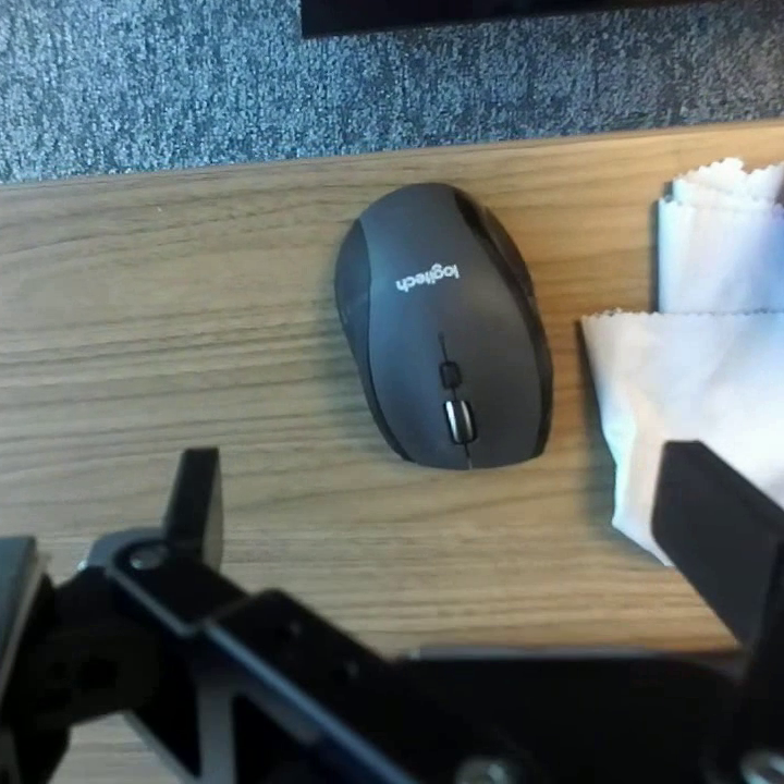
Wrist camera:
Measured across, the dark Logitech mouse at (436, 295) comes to 62 millimetres.
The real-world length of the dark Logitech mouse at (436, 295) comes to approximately 101 millimetres.
